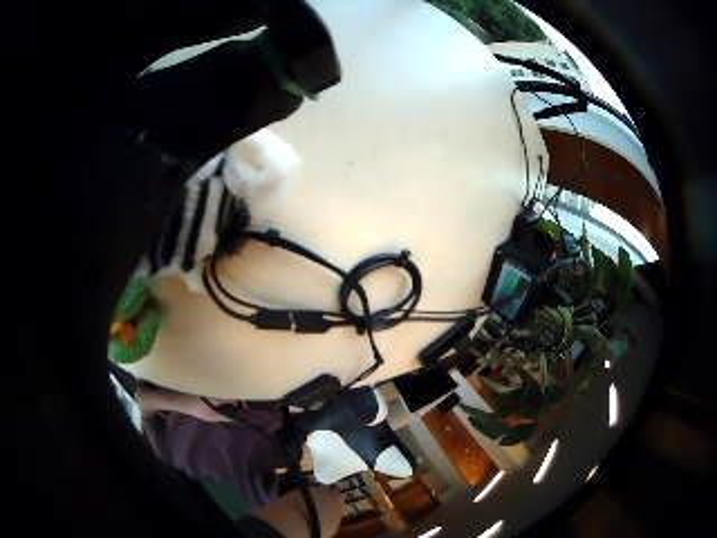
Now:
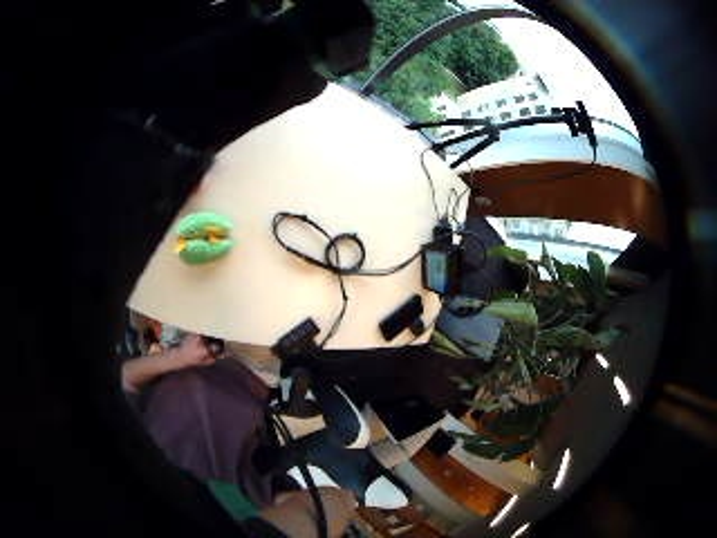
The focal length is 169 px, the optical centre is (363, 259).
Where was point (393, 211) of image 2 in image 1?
[474, 194]
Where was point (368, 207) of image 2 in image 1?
[434, 188]
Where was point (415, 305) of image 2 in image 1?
[467, 324]
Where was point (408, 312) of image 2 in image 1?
[458, 335]
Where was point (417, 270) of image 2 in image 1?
[483, 280]
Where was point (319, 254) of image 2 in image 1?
[329, 303]
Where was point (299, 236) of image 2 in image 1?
[278, 279]
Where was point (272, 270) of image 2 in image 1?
[247, 339]
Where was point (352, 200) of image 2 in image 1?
[402, 174]
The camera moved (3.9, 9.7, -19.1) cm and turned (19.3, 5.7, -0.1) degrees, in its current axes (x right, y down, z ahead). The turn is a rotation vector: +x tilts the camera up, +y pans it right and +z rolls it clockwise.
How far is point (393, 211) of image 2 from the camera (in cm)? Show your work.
Match in image 1: (474, 194)
Lens distortion: too large to triangulate
Depth by eye ≈ 38.0 cm
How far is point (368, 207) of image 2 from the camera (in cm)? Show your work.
Match in image 1: (434, 188)
Lens distortion: small
Without the rotation = (434, 188) rotated by (-19.3, -5.7, 0.1) degrees = (410, 250)
Parallax in y = 250 - 207 = 43 px
Pixels from centre = 250 - 259 = -9 px
Depth = (focal length · move down - pixels from centre · move ahead) / parallax = (169 · 9.7 - (-9) · (-19.1)) / 43 = (1639.3 - 171.9) / 43 = 1467.4 / 43 = 34.1 cm
